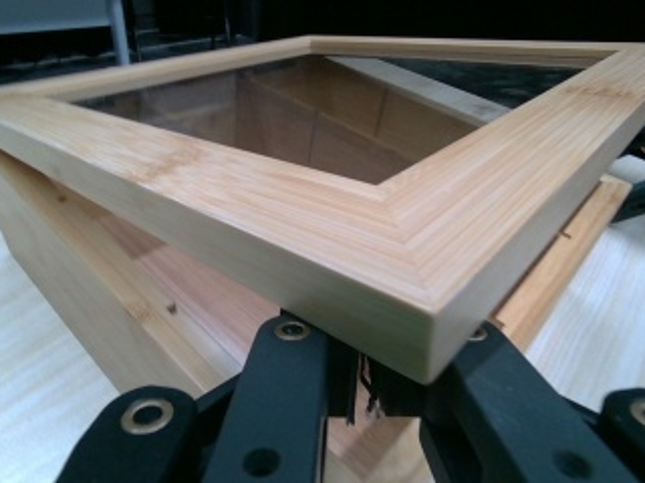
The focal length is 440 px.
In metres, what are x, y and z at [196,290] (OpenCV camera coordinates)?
(-0.066, 0.026, 0.227)

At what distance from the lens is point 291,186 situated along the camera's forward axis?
0.290 ft

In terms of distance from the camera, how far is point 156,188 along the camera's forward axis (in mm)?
90

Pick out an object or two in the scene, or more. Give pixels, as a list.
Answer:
- box wall (69, 272)

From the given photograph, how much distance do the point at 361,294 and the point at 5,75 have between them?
2.37 m

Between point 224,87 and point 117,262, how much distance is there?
165 mm

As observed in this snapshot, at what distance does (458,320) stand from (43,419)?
0.18 meters

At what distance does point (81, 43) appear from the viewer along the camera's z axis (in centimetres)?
211.0

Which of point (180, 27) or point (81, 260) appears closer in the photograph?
point (81, 260)

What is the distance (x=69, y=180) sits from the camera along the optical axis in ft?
0.42

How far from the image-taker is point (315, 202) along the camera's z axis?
0.08 metres

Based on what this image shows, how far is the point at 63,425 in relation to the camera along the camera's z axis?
168mm

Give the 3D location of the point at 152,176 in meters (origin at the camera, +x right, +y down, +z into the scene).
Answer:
(-0.037, -0.014, 0.096)

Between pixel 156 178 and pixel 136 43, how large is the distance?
2.36 meters

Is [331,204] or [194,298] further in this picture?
[194,298]

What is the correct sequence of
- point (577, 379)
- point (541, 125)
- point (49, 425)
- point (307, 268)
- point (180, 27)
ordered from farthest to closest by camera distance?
1. point (180, 27)
2. point (577, 379)
3. point (49, 425)
4. point (541, 125)
5. point (307, 268)

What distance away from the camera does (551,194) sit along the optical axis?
0.08 metres

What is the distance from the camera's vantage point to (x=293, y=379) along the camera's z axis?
0.06 m
